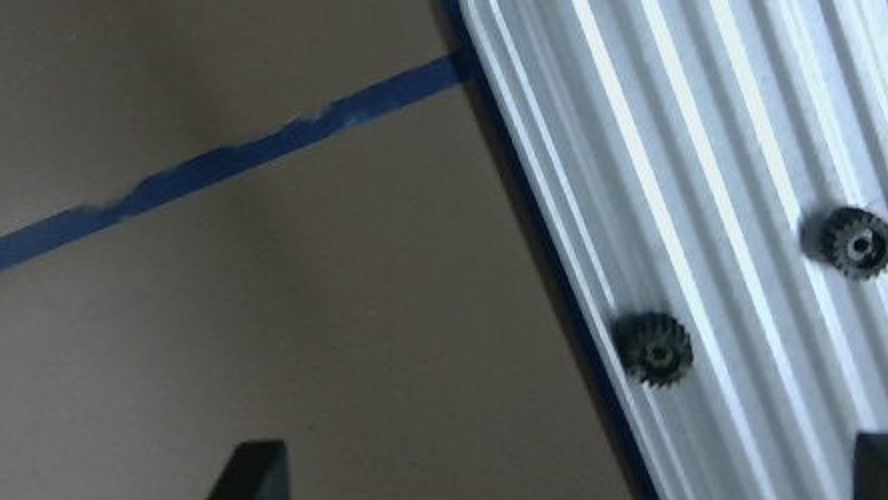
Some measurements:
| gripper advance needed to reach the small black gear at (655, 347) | 13.9 cm |
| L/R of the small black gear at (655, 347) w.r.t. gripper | Right |
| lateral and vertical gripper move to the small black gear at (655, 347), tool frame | Right by 3.9 cm, down by 3.1 cm |
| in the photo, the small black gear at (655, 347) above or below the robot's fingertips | Above |
